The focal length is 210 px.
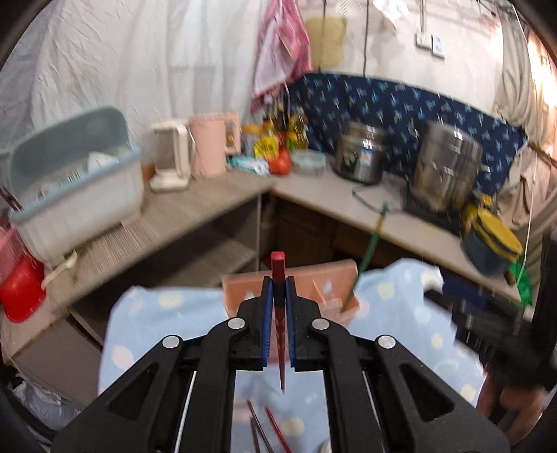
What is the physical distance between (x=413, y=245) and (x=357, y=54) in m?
1.116

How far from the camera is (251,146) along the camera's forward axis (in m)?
0.959

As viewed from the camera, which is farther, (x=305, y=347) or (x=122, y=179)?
(x=122, y=179)

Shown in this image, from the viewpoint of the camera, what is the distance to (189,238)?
96.5 cm

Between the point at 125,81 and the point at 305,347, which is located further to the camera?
the point at 125,81

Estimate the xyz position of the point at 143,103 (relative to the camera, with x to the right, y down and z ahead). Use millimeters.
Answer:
(-480, -437, 559)

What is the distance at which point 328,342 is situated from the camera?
0.210 ft

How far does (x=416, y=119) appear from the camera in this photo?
0.826 m

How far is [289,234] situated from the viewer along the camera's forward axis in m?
1.005

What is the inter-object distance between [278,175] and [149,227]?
57.4 centimetres

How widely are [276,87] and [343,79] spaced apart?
0.380 meters

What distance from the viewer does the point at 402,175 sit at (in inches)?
41.47

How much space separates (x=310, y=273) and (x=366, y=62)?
1259 millimetres

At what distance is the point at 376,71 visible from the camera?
2.922 ft

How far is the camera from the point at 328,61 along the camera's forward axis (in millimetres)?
1004

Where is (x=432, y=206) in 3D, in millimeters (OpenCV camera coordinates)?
(589, -76, 664)

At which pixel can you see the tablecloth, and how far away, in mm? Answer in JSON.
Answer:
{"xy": [167, 314], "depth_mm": 332}

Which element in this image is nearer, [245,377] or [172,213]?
[245,377]
